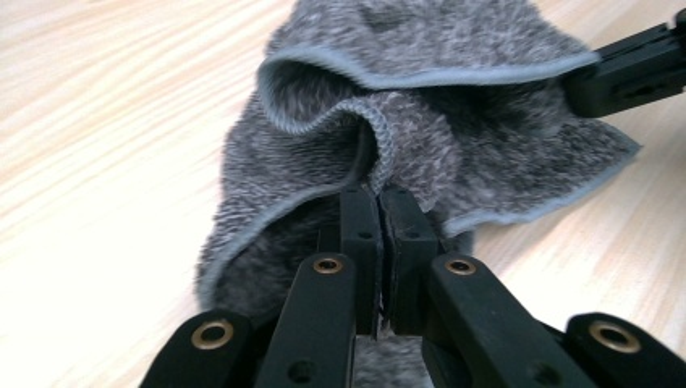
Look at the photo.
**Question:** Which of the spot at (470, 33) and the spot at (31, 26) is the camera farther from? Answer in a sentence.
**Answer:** In terms of distance to the camera, between the spot at (470, 33) and the spot at (31, 26) the larger belongs to the spot at (31, 26).

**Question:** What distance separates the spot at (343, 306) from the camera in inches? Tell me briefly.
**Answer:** The spot at (343, 306) is at a depth of 2.4 inches.

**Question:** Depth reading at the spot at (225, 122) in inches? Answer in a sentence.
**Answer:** From where the picture was taken, the spot at (225, 122) is about 7.4 inches away.

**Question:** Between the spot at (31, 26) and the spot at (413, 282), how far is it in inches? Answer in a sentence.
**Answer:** The spot at (413, 282) and the spot at (31, 26) are 11.1 inches apart.

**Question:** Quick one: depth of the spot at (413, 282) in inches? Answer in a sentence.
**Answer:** From the look of it, the spot at (413, 282) is 3.1 inches from the camera.

